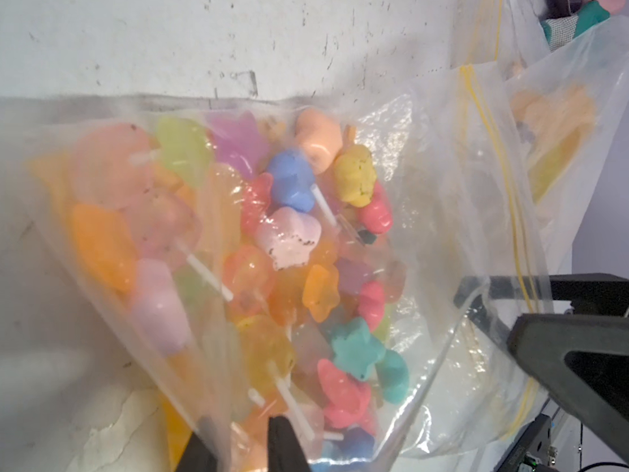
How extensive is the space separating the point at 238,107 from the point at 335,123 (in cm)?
4.5

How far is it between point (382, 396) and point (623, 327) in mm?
81

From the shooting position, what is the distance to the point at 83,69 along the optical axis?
0.089 meters

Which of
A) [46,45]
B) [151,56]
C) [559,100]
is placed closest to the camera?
[46,45]

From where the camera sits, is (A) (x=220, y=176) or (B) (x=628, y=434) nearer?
(A) (x=220, y=176)

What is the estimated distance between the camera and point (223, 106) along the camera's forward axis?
12.4 centimetres

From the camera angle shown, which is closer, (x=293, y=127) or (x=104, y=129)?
(x=104, y=129)

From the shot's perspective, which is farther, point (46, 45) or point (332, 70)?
point (332, 70)

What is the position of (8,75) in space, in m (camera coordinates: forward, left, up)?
(0.077, 0.071, 0.035)

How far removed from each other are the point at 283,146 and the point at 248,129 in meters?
0.015

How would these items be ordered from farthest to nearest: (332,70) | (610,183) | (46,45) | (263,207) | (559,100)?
(610,183) → (559,100) → (332,70) → (263,207) → (46,45)

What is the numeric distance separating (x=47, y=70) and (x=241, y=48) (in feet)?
0.212

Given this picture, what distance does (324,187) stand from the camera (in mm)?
149

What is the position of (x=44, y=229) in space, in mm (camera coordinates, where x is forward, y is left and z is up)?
(84, 66, 1)

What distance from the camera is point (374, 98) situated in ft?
0.631

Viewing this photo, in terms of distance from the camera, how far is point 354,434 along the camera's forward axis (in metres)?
0.150

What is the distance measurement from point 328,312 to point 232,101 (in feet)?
0.263

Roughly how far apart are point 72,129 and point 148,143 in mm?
19

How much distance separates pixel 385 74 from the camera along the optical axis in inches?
7.82

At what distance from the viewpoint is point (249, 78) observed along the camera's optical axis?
0.433ft

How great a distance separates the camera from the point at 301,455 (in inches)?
3.19

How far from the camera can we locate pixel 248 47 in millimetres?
130

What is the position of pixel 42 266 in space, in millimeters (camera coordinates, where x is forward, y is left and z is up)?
(85, 67, -7)
